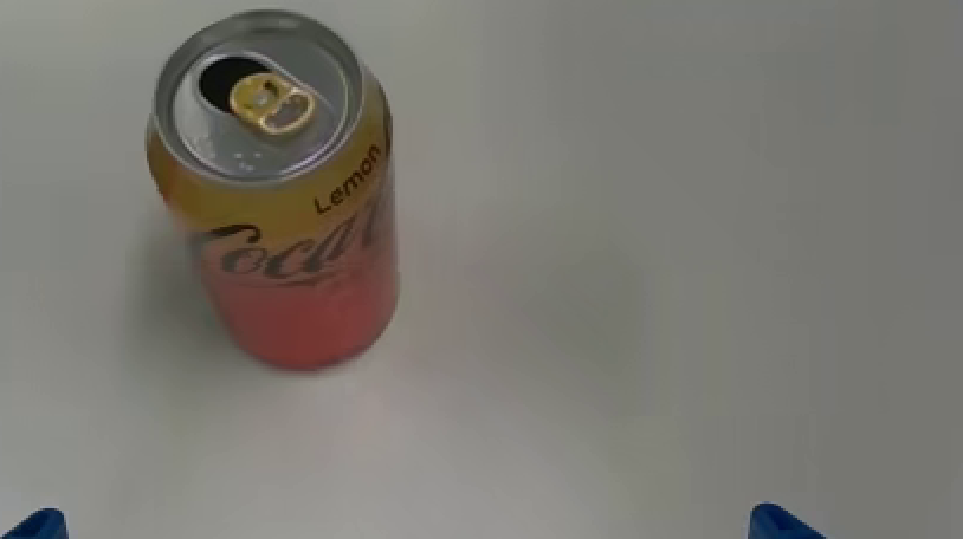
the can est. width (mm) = 61
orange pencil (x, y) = Orange pencil not visible.
